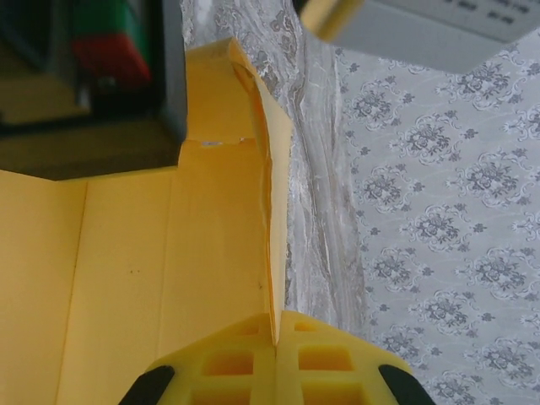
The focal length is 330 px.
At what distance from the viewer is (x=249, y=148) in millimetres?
129

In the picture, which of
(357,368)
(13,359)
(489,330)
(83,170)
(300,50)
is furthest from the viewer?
(489,330)

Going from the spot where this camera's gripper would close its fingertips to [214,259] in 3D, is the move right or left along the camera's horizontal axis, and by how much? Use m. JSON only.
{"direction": "left", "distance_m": 0.023}

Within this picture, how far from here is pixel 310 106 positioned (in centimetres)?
36.2

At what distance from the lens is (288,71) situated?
32.8 centimetres

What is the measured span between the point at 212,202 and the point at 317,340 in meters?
0.076

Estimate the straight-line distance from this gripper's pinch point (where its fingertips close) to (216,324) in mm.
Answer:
41

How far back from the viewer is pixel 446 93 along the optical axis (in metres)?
0.400

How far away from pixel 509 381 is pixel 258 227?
1.557 ft

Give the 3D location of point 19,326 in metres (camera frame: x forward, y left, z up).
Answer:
(0.123, 0.095, -0.047)

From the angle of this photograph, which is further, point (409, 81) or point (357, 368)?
point (409, 81)

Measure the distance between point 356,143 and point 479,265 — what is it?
22.4cm

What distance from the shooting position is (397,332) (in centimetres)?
48.0

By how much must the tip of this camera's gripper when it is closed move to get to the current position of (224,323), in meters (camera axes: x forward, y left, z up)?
(0.032, 0.019, -0.011)

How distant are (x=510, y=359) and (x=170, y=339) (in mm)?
465

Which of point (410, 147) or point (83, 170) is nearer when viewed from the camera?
point (83, 170)

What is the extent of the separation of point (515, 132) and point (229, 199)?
1.275ft

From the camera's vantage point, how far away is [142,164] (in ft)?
0.283

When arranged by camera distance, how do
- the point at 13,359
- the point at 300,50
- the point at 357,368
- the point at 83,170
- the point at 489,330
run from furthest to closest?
the point at 489,330 → the point at 300,50 → the point at 13,359 → the point at 83,170 → the point at 357,368

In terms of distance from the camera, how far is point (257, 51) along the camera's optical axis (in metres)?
0.285

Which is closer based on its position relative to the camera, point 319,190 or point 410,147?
point 319,190

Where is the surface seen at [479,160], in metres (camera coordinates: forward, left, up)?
(0.394, -0.251, 0.051)

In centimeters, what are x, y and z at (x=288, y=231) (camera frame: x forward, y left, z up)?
(30.5, -1.6, -2.7)

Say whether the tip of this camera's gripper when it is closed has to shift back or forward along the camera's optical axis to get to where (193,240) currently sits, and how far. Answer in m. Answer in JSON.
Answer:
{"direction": "forward", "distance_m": 0.040}

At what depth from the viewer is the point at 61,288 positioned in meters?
0.139

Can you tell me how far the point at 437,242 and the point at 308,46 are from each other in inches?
11.66

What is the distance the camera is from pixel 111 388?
131 millimetres
